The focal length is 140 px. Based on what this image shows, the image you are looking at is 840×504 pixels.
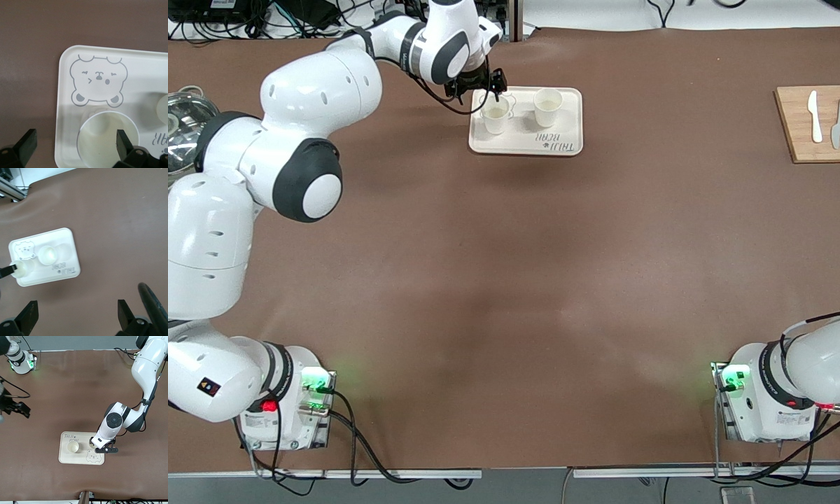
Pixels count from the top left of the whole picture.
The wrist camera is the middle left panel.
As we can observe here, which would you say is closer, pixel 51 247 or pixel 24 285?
pixel 51 247

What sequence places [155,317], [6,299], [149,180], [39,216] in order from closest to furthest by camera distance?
1. [155,317]
2. [149,180]
3. [39,216]
4. [6,299]

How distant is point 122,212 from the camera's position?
554 millimetres

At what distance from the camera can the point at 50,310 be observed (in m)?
0.634

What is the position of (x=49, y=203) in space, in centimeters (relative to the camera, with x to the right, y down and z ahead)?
(-15.0, -21.4, 59.7)

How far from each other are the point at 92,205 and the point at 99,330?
1.802 ft

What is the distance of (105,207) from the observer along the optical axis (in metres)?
0.563

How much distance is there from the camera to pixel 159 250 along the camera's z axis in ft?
1.778

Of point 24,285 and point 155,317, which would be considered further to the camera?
point 24,285

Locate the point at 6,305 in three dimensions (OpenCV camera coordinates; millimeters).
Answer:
(-384, 264, 668)

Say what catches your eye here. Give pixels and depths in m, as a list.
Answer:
- tray [70, 269]: 0.602 m

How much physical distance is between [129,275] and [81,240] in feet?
0.817

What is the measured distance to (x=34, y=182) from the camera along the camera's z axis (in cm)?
60.3

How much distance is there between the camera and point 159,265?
1.790ft

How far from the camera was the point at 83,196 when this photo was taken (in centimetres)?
57.3

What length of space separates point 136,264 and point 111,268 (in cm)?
10.2

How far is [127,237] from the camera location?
55.8 cm

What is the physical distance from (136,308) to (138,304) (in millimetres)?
21
